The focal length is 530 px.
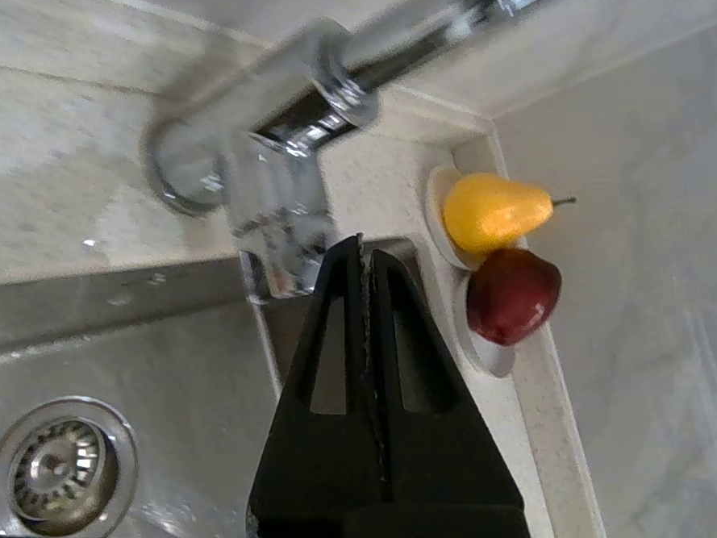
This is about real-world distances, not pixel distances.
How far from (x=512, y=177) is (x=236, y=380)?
349mm

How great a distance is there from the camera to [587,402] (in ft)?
1.727

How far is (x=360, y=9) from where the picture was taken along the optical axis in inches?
10.89

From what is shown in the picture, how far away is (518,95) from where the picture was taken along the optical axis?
50.2 cm

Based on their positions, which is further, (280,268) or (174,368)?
(174,368)

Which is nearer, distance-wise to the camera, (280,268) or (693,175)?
(280,268)

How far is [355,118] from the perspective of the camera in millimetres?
221

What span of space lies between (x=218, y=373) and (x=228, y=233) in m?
0.252

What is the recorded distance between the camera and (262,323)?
1.863 feet

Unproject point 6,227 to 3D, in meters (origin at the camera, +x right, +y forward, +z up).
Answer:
(-0.138, 0.191, 0.016)

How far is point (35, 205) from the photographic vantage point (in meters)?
0.204

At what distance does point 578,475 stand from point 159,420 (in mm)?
401

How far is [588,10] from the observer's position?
36.3cm

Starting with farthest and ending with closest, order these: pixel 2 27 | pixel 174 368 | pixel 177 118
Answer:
pixel 174 368 → pixel 177 118 → pixel 2 27

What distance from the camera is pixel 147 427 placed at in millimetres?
431

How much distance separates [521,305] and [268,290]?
11.65 inches

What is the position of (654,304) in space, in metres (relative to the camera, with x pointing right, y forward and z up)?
(0.262, 0.489, -0.032)

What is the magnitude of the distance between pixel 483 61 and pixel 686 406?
1.136 ft

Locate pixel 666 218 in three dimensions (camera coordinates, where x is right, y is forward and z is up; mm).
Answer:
(267, 481, 43)

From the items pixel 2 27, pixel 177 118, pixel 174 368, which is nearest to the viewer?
pixel 2 27

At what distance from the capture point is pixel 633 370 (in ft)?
1.649

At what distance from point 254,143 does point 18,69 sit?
0.104 metres

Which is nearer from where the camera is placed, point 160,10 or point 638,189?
point 160,10
